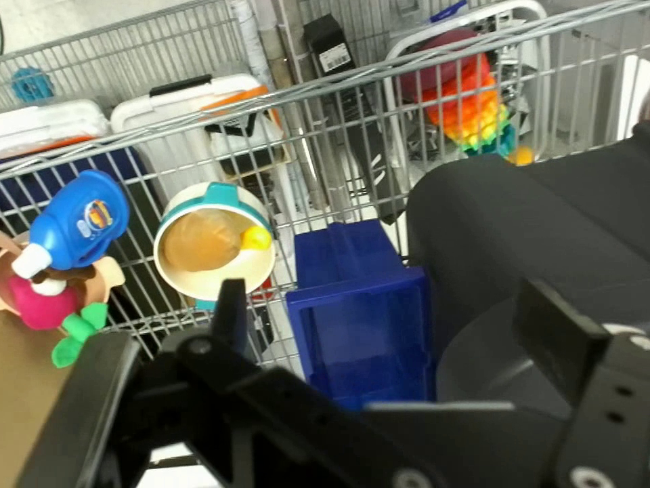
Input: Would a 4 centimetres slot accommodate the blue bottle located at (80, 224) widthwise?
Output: No
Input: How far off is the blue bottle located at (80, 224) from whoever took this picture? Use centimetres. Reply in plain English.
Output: The camera is separated from the blue bottle located at (80, 224) by 46.4 centimetres.
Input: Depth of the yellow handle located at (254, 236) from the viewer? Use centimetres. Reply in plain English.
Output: The camera is separated from the yellow handle located at (254, 236) by 49.4 centimetres.
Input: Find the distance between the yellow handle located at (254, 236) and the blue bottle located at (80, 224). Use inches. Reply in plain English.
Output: The distance separating the yellow handle located at (254, 236) and the blue bottle located at (80, 224) is roughly 6.4 inches.
